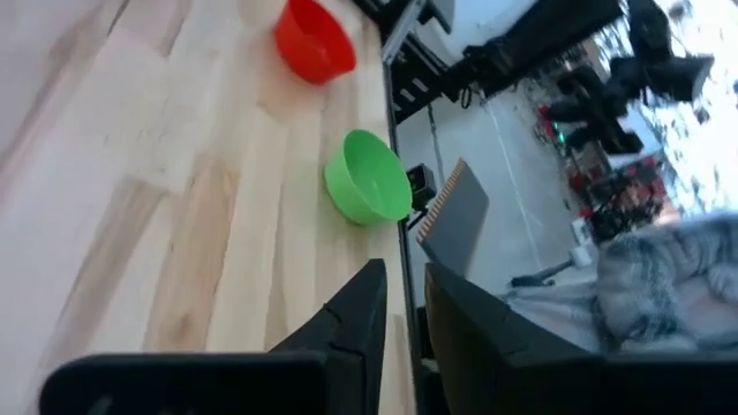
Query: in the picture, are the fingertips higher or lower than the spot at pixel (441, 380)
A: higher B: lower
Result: A
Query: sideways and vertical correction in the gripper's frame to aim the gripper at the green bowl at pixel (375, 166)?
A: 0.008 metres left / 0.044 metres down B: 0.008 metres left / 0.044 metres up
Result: A
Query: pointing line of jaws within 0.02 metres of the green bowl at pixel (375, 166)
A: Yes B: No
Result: B
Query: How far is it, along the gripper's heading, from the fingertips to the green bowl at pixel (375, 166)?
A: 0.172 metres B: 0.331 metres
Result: B
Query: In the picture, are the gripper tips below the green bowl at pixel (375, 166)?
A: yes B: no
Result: A
